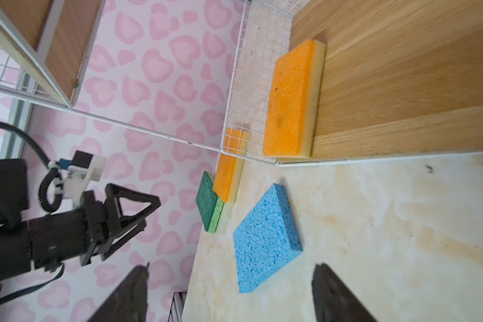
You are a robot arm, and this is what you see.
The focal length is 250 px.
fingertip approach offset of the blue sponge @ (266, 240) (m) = 0.144
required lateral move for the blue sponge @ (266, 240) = right
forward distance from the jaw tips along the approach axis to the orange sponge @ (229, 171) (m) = 0.296
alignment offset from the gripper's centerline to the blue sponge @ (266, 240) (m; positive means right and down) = +0.046, +0.141
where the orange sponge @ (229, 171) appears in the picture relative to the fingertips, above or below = above
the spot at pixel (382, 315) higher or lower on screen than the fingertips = lower
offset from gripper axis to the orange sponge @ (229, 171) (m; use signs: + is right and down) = +0.005, +0.155
